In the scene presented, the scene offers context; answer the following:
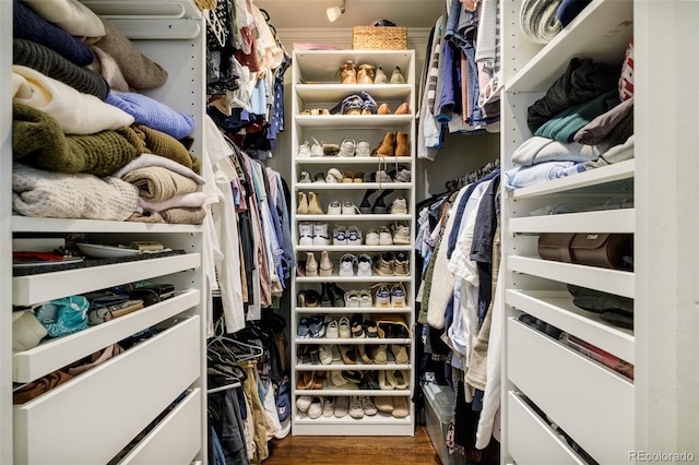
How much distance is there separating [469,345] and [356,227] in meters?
1.08

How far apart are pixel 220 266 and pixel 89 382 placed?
74 cm

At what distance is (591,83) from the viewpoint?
733 millimetres

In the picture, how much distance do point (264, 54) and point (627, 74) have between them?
1495 mm

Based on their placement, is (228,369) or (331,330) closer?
(228,369)

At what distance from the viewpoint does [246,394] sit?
60.1 inches

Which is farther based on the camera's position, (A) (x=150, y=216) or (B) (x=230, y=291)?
(B) (x=230, y=291)

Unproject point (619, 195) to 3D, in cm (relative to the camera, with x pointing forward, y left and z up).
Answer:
(77, -60, 8)

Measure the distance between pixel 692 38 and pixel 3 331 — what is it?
94cm

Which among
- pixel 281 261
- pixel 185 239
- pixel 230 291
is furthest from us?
pixel 281 261

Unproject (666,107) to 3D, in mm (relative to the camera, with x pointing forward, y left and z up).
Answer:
(465, -426, 168)

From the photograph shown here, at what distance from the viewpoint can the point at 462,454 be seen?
1.41 metres

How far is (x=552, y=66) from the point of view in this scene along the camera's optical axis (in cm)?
82

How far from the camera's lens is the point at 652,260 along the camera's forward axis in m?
0.47

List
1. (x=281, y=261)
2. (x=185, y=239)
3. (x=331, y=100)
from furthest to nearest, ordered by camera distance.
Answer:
(x=331, y=100) > (x=281, y=261) > (x=185, y=239)

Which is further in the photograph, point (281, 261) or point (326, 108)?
point (326, 108)

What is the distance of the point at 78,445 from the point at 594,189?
107 centimetres

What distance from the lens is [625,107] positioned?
58cm

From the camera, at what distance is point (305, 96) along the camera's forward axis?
211 cm

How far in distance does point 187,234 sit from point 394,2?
1.80 meters

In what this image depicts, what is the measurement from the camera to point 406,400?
2.00 meters

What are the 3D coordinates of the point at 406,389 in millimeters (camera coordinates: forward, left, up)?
(1965, -325, -889)

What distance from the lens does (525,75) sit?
86 centimetres
